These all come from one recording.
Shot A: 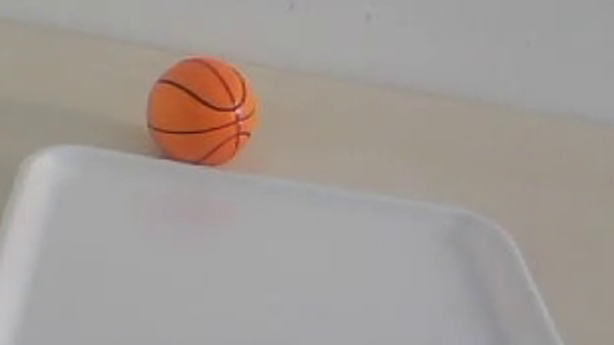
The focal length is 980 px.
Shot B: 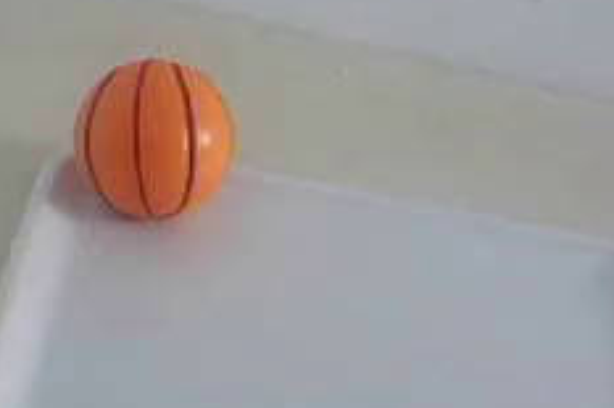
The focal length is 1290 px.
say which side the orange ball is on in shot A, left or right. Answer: left
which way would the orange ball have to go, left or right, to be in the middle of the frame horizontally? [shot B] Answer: right
